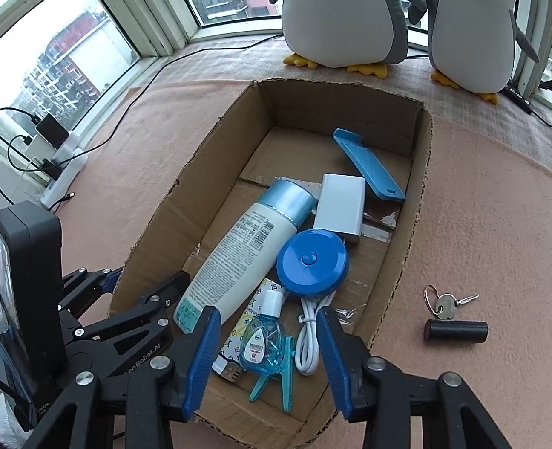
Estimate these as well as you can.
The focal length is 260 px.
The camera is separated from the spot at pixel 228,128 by 228 millimeters.
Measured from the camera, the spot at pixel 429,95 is 265 millimeters away.
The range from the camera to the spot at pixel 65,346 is 107 millimeters.
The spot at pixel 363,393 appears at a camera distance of 64 millimeters.
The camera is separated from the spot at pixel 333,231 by 186 millimeters.
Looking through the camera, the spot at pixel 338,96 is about 212 millimeters away.
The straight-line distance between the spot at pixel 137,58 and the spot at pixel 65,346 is 647 millimeters.
